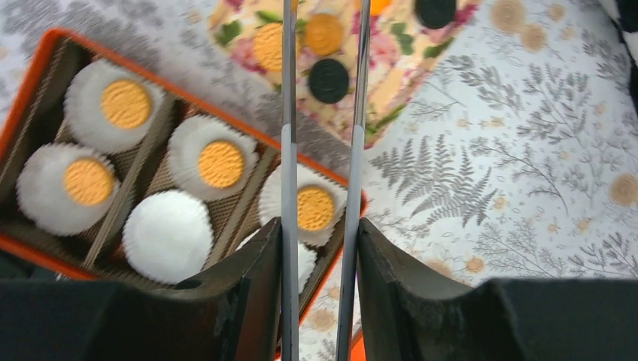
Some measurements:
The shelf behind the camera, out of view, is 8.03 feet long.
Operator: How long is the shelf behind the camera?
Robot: The shelf behind the camera is 8.03 feet long.
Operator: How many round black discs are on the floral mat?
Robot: Two
Operator: Can you see whether the spot at pixel <266, 167> or the spot at pixel <558, 224> is farther from the camera? Return JSON.
Robot: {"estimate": "spot at pixel <558, 224>"}
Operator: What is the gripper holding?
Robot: A pair of long, thin pale strips, like tongs
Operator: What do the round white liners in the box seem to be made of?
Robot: They seem to be made of thin paper.
